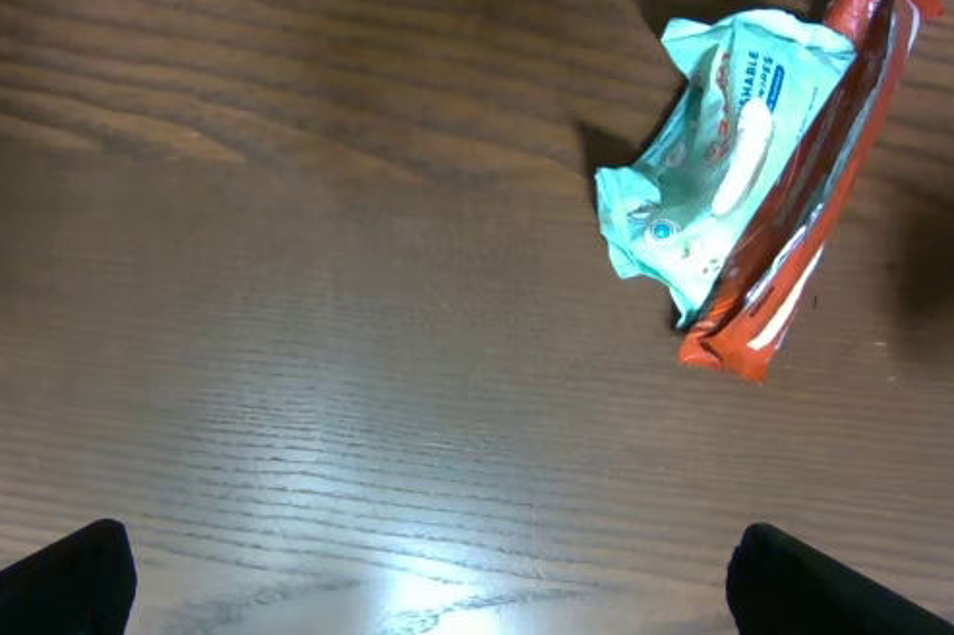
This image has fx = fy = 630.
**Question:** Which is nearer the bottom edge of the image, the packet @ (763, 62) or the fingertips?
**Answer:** The fingertips are nearer the bottom of the image than the packet @ (763, 62).

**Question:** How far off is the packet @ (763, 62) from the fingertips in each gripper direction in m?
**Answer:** 0.123 m to the right, 0.062 m up and 0.177 m forward, gripper frame.

